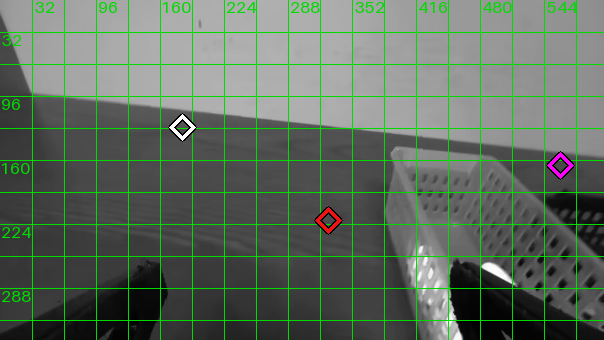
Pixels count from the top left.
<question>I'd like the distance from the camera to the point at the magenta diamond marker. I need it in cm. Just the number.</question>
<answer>58.2</answer>
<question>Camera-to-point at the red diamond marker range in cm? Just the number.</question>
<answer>37.9</answer>
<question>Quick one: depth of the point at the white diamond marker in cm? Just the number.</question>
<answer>55.0</answer>
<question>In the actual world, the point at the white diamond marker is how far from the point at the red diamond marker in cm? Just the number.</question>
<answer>33.2</answer>
